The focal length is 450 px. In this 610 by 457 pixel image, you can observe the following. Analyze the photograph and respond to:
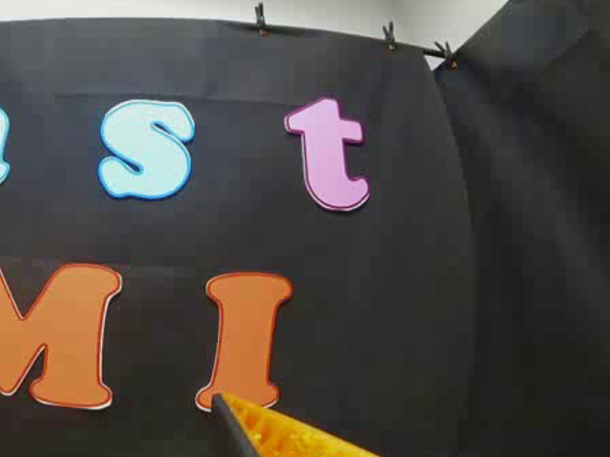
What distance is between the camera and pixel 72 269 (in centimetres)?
66.3

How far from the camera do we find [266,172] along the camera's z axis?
2.763ft

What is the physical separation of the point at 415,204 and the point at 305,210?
263mm

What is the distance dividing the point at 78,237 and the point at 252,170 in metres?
0.351

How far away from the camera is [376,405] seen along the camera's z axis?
0.813 metres

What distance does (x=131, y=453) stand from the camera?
25.03 inches

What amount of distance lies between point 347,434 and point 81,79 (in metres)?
0.974

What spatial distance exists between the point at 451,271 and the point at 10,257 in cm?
87.7

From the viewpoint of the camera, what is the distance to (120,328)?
0.670 metres

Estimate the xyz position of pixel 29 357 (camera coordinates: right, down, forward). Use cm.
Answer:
(-42.9, 25.4, 60.1)

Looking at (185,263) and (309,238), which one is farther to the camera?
(309,238)

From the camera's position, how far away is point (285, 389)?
0.756m

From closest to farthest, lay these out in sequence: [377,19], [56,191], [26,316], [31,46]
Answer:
[26,316]
[56,191]
[31,46]
[377,19]

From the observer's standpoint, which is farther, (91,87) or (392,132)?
(392,132)

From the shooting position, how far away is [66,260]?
0.668 metres

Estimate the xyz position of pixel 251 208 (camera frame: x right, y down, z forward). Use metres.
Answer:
(-0.098, -0.041, 0.811)

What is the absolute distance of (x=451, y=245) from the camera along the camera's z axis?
95.4cm

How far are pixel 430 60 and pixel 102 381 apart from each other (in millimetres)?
1212

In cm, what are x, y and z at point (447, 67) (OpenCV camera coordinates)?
(44.2, -47.4, 112.8)

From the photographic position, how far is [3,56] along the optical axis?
757 millimetres

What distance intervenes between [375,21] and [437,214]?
1.324 m

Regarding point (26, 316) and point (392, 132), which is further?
point (392, 132)

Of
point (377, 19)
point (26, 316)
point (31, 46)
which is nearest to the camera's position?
point (26, 316)
